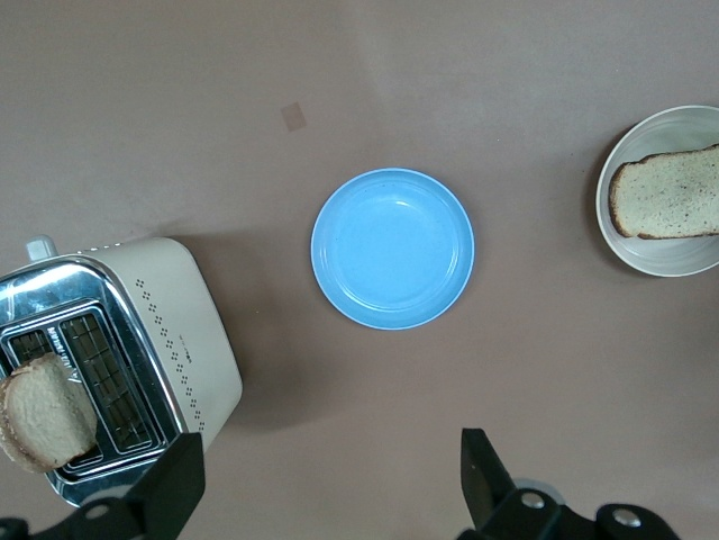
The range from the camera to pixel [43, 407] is 38.9 cm.
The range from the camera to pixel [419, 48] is 50.9 cm.
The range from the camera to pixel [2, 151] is 54.6 cm.
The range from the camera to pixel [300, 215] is 54.9 cm.
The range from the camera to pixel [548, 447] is 59.7 cm.
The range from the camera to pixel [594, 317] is 56.2 cm.
